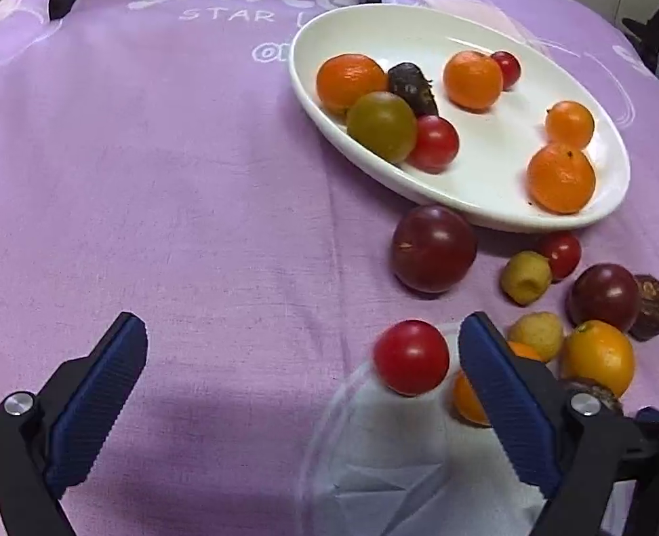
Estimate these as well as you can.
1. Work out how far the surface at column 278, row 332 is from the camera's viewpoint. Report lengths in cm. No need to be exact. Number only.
18
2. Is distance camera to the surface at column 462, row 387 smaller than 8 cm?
nope
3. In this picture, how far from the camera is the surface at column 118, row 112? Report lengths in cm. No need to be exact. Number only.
23
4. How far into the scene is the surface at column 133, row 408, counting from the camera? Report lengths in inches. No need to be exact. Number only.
6
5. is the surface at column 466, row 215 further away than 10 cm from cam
yep
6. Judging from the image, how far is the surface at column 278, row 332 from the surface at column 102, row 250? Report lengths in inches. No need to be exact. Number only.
4
